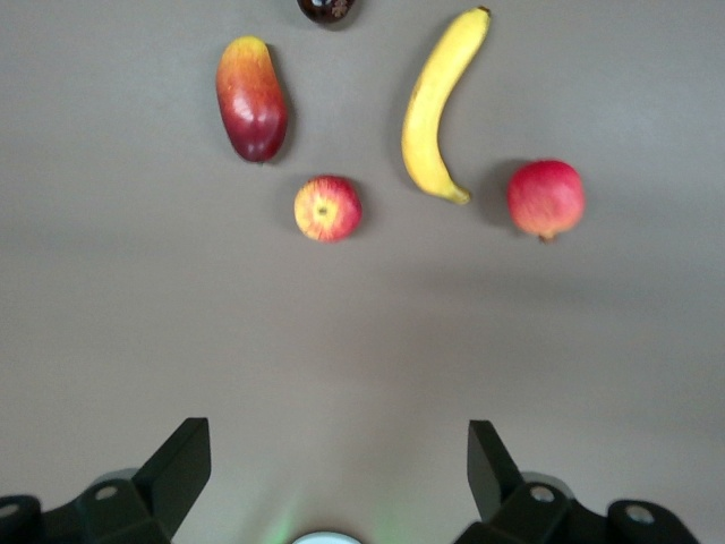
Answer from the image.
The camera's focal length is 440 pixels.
A crop window is centered on the banana. To re-center it on the apple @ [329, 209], which way should it slide, left or right?
Answer:
left
Which word, right or left, makes 'the banana is not to the ___ of the gripper' false from the camera's view?
Answer:
right
Would a line sliding down from the top of the photo reach the banana before the apple?
Answer:
yes
